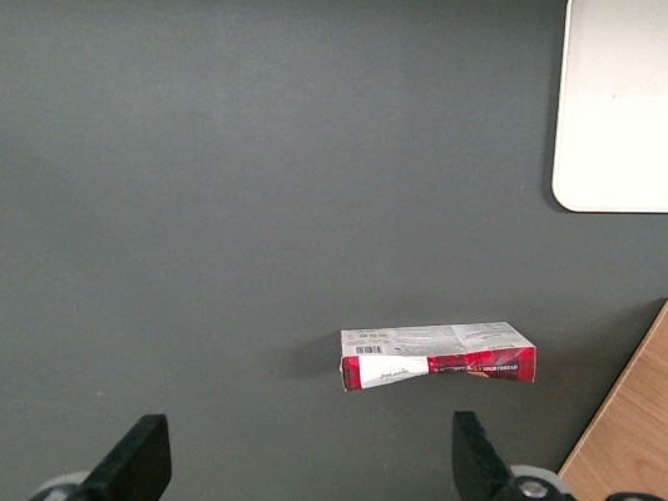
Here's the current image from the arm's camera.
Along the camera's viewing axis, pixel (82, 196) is 23.5 inches out.
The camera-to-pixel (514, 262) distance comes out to 23.7 inches.
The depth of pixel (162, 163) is 23.1 inches.
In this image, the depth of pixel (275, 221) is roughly 23.5 inches.
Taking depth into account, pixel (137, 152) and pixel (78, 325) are 9.2 inches apart.
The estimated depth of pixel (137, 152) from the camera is 23.1 inches.
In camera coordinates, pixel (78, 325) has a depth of 24.5 inches.
